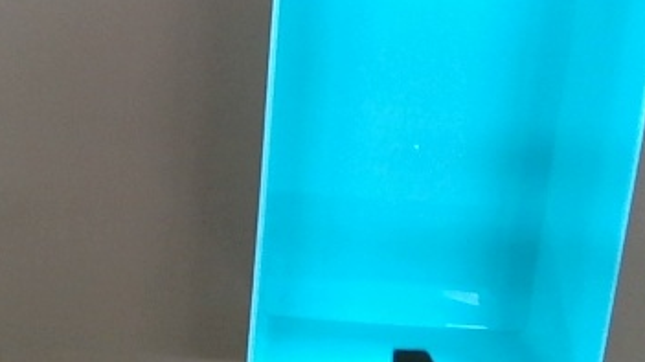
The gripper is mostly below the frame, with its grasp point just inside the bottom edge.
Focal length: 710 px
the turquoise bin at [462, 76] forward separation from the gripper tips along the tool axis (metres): 0.387
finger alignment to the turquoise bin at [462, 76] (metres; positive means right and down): +0.188, -0.035
